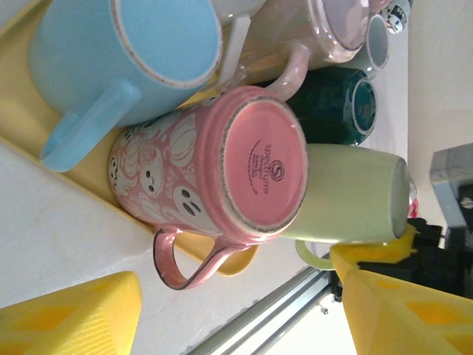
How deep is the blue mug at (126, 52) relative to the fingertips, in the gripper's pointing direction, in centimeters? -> about 5.7 centimeters
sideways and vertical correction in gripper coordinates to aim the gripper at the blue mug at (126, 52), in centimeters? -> left 4.7 centimeters / up 6.7 centimeters
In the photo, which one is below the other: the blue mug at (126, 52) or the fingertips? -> the fingertips
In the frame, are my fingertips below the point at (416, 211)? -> yes
